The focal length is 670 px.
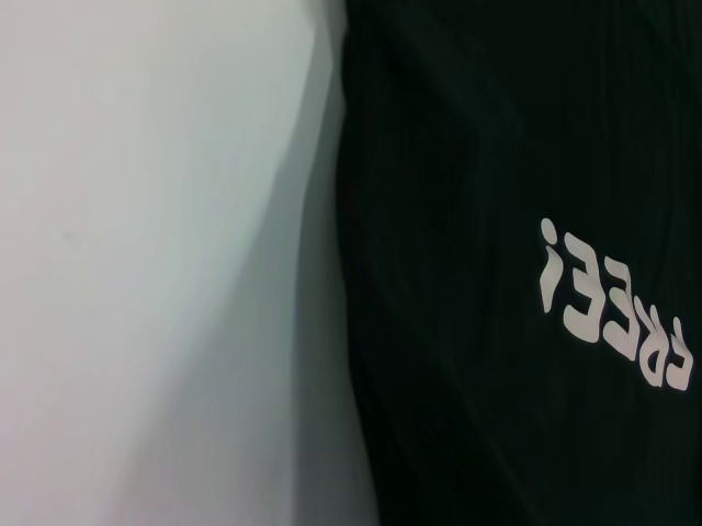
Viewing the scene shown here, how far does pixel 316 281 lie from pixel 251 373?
3.9 cm

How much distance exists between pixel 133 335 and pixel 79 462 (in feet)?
0.103

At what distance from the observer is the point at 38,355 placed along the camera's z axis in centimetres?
14.8

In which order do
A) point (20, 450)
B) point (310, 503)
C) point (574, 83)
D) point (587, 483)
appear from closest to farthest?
point (20, 450) → point (310, 503) → point (587, 483) → point (574, 83)

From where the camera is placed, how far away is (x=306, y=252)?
21.2cm

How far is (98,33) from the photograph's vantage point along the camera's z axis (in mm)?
176

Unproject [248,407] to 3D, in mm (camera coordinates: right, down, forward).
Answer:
(-26, 39, 184)

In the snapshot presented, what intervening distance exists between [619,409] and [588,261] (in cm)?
7.5

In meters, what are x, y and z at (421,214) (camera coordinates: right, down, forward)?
(0.028, -0.019, 0.239)

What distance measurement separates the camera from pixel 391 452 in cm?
21.2

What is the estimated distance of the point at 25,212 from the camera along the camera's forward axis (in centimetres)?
15.3

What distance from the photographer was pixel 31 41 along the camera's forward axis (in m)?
0.162

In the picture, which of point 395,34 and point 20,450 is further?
point 395,34

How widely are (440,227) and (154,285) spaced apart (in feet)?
0.372

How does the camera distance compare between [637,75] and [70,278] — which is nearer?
[70,278]

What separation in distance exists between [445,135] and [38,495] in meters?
0.177

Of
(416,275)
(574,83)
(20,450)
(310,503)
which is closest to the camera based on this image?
(20,450)

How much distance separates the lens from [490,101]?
0.285 meters

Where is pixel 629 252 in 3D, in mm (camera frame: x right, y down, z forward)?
(162, -8, 381)

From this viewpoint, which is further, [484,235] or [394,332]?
[484,235]

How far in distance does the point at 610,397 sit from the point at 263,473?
20.9 centimetres

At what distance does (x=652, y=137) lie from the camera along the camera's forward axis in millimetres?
437

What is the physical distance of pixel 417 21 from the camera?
0.830ft
